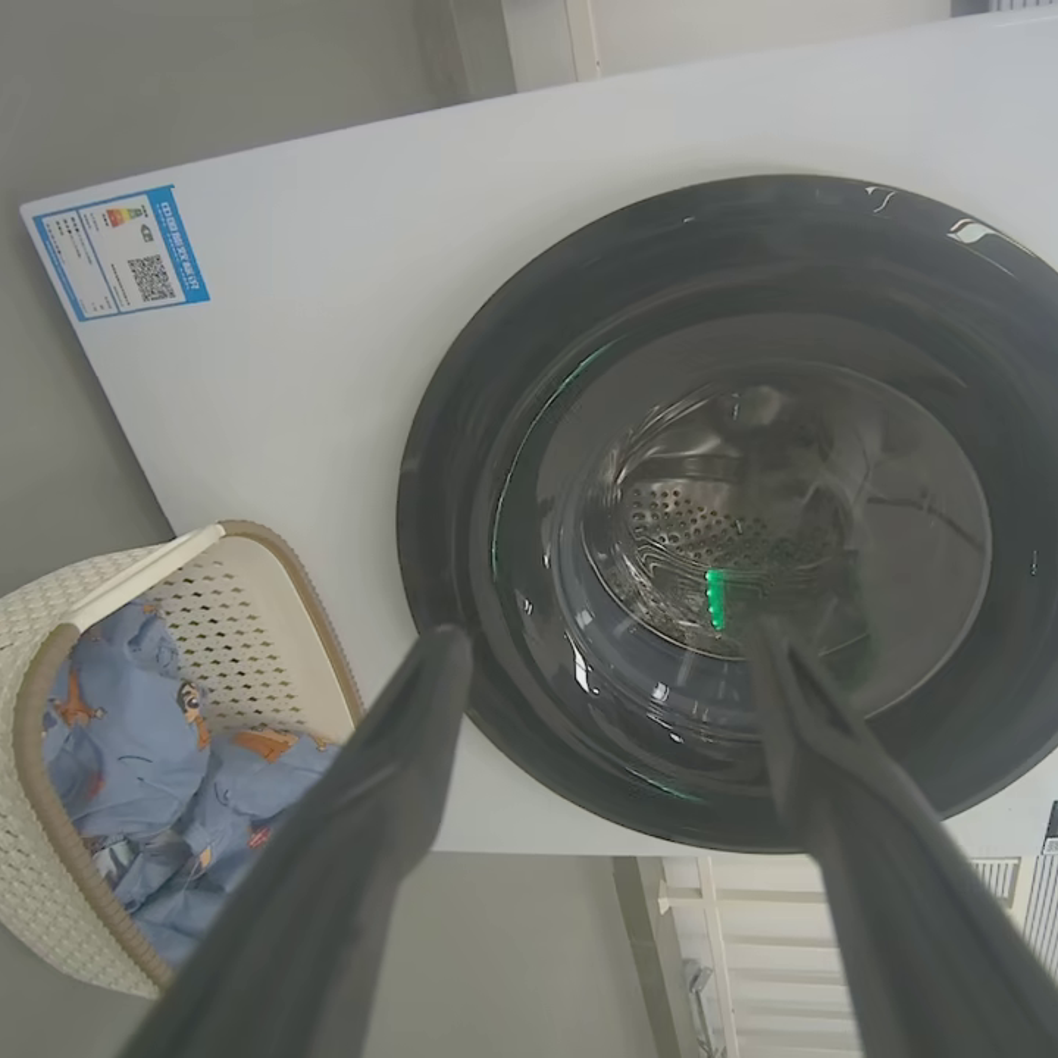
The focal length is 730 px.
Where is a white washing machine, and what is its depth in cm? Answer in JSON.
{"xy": [860, 335], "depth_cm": 41.3}
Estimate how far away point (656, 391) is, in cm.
45.6
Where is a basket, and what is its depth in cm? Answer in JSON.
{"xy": [227, 582], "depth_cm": 51.9}
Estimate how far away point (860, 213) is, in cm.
35.7
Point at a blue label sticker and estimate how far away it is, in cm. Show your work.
Location: (116, 240)
Opposite edges: (108, 200), (134, 312)
Apparent size = √((134 - 108)² + (312 - 200)²) = 115 px
Real size ≈ 6.7 cm
Depth = focal length · real size / apparent size = 730 · 6.7 / 115 = 42.5 cm
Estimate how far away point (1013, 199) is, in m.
0.369
